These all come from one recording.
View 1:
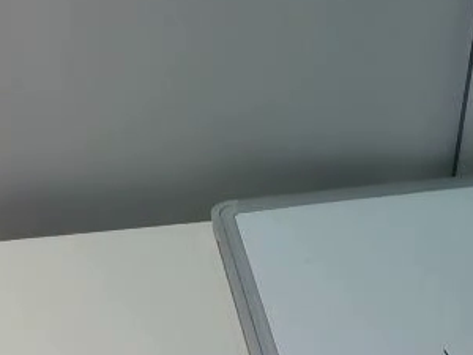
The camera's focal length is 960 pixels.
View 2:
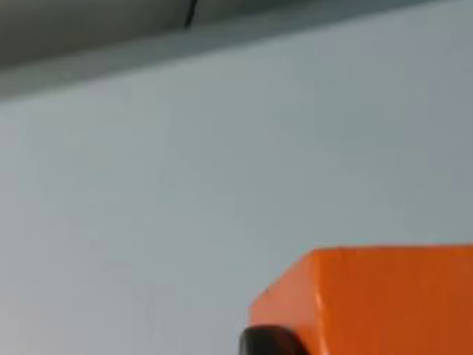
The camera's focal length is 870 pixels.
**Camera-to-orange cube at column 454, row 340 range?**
107 mm

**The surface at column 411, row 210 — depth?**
451 mm

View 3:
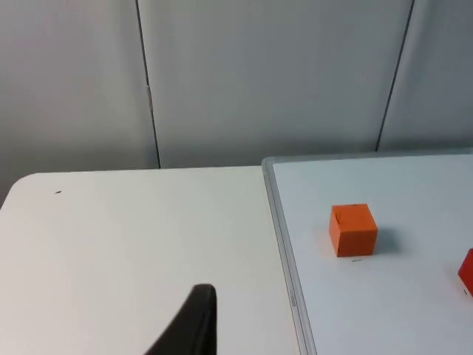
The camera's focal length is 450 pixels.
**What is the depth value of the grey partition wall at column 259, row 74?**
738 mm

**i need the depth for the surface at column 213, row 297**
105 mm

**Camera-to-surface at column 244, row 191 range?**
742 mm

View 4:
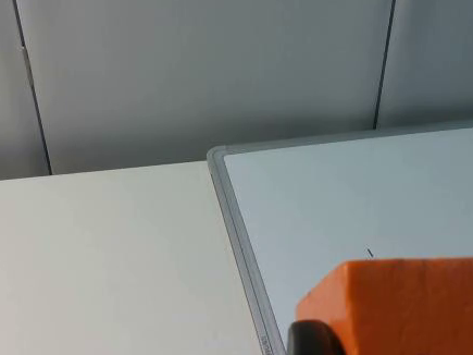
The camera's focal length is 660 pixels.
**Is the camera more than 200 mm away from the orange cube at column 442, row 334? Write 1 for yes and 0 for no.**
0

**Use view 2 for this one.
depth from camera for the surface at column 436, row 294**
109 mm

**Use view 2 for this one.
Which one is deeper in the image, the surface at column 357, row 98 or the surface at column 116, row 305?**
the surface at column 357, row 98

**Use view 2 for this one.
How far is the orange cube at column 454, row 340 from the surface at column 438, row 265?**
9 mm

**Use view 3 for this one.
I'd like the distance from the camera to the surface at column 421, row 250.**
629 mm

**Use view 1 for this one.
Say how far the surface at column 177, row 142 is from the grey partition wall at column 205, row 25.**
104 mm

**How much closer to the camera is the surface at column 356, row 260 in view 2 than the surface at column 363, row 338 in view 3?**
418 mm

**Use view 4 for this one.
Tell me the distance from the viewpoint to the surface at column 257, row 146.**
782 mm

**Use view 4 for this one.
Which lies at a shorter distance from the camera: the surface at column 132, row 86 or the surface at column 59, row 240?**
the surface at column 59, row 240

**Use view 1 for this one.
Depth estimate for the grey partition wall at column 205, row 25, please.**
738 mm

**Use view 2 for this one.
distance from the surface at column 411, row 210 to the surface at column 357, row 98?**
69 mm

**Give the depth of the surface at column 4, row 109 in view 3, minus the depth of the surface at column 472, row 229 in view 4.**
111 mm

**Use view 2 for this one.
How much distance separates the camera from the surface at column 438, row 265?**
111 mm

